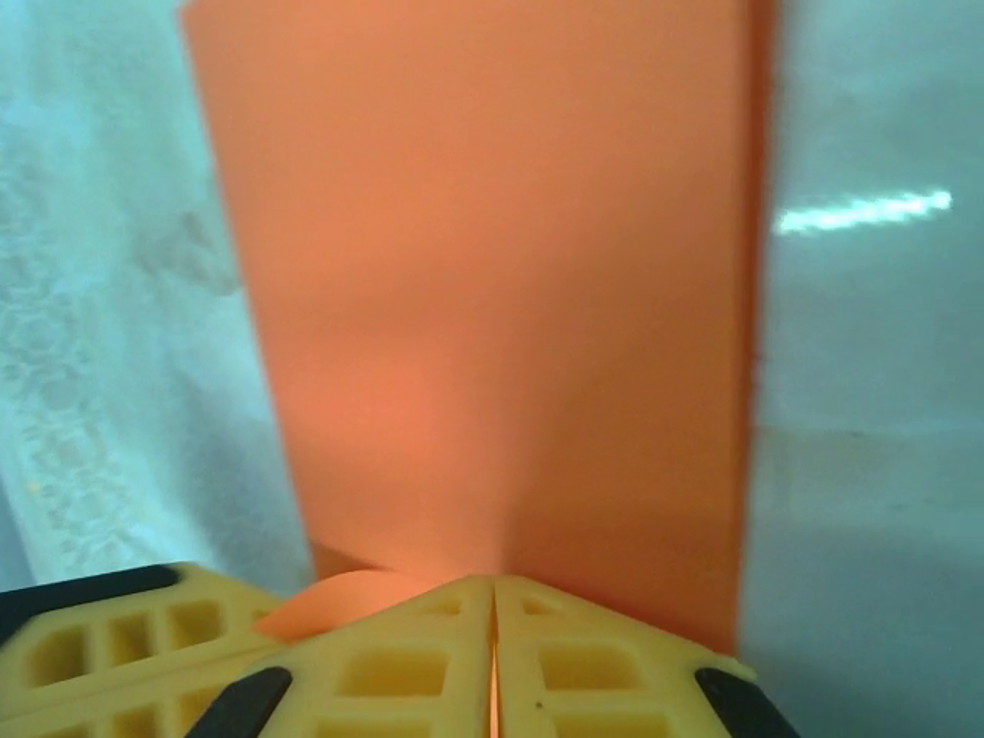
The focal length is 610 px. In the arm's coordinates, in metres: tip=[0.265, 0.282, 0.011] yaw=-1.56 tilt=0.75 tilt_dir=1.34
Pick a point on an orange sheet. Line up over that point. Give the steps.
Orange sheet: pixel (489, 200)
Spot straight below the gripper: (509, 594)
Gap right in the picture ≈ 0.000 m
Gap up in the picture ≈ 0.060 m
Picture right, in the arm's axes = (cos(yaw), sin(yaw)) = (cos(-1.56), sin(-1.56)) = (0.011, -1.000)
Picture up, in the arm's axes = (-sin(yaw), cos(yaw)) = (1.000, 0.011)
Move = gap right × picture right + gap up × picture up = 0.000 × (0.011, -1.000) + 0.060 × (1.000, 0.011) = (0.060, 0.001) m
New position = tip + move = (0.265, 0.282) + (0.060, 0.001) = (0.325, 0.283) m
Length of the move = √(0.060² + 0.001²) = 0.060 m
Lined up before moving (within 0.02 m)? 0.060 ≥ 0.02, so no
